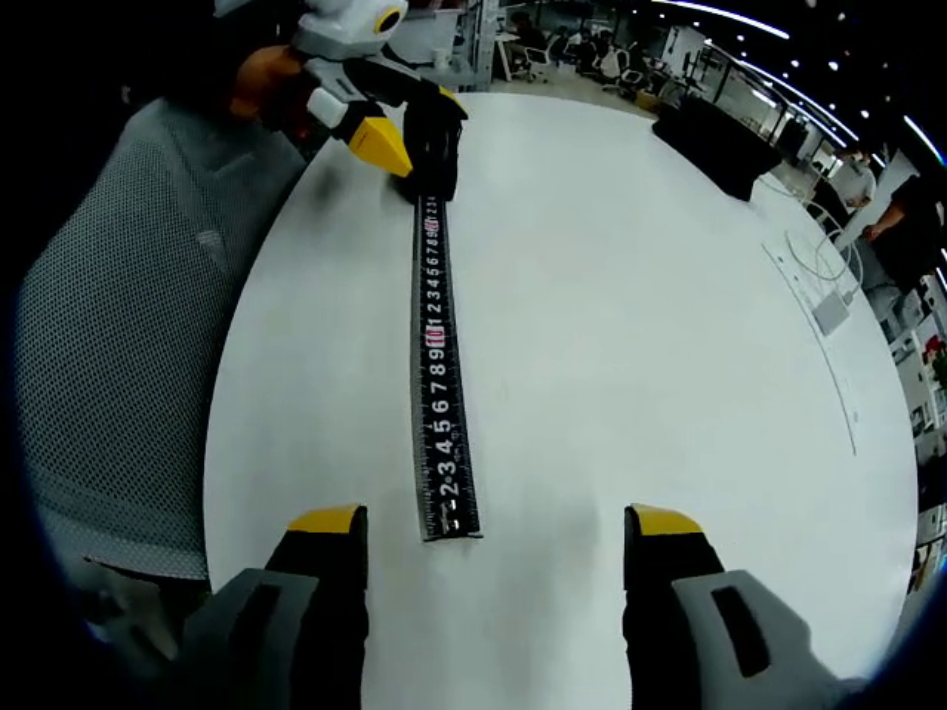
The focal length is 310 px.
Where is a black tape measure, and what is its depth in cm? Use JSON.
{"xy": [441, 447], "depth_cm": 13.8}
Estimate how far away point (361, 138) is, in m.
0.15
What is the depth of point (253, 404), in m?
0.15
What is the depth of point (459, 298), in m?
0.19
